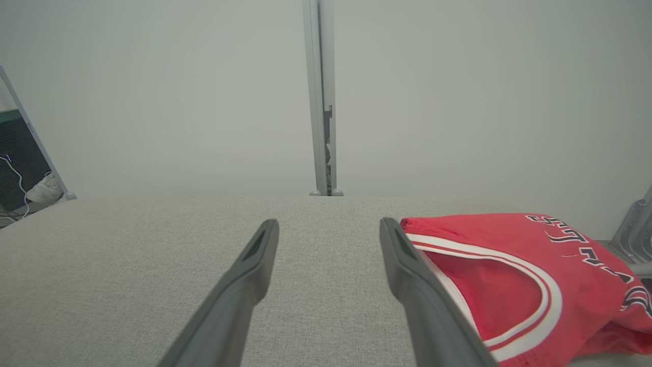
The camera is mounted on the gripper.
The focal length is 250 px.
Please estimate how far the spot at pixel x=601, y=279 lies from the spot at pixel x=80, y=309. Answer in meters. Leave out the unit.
0.530
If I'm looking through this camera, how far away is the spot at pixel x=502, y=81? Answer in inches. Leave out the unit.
24.7
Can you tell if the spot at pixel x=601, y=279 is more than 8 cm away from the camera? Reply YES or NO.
YES.
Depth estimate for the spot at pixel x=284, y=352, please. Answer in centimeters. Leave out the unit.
22.9
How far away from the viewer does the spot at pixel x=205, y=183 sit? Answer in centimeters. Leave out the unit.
85.5
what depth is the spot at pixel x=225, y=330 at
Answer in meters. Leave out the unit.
0.065
